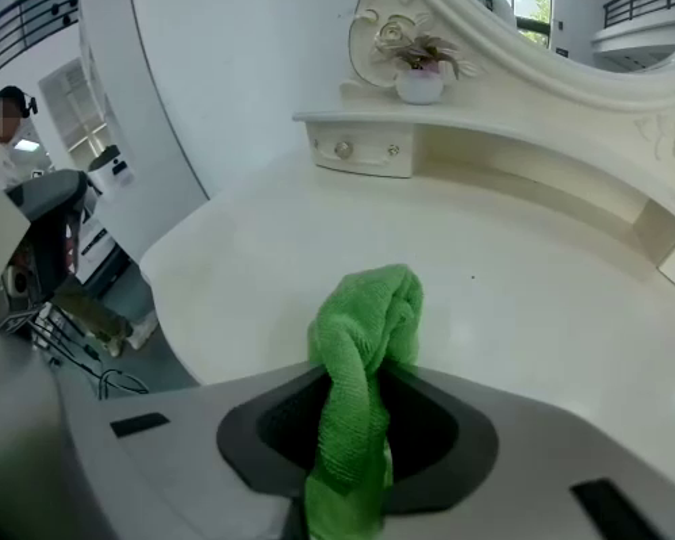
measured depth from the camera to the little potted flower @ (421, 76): 17 centimeters
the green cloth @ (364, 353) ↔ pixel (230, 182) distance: 103 centimeters
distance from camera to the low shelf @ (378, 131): 22 centimeters
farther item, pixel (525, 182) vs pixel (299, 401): Pixel (525, 182)
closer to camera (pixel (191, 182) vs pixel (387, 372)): Pixel (387, 372)
